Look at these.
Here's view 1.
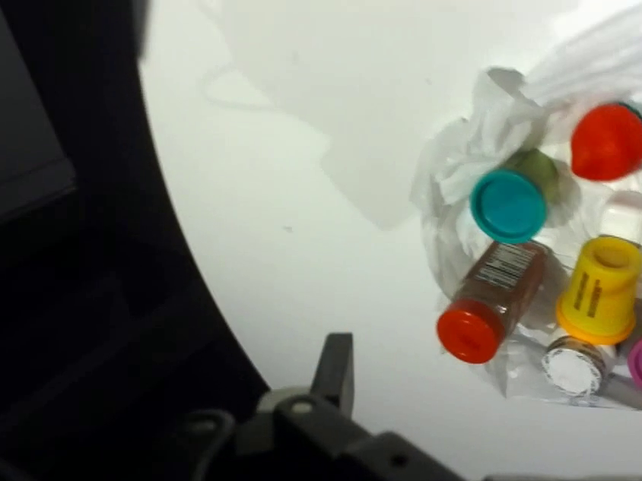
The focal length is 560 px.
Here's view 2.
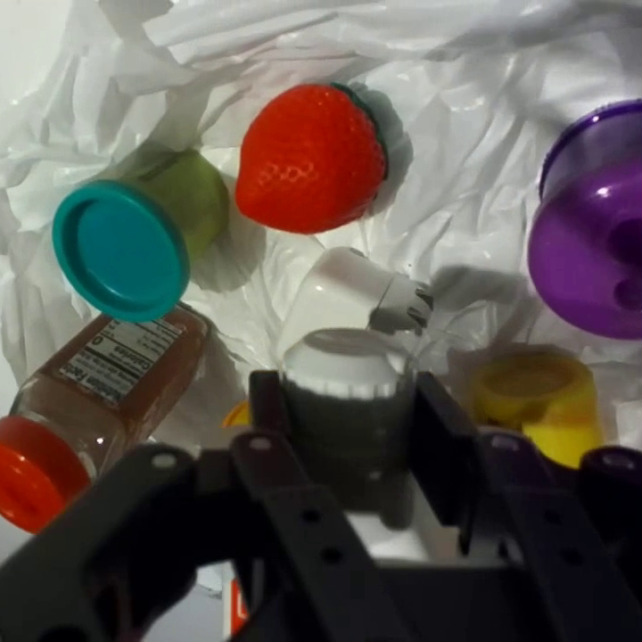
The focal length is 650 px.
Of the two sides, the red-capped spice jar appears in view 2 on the left.
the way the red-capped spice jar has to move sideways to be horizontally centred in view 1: left.
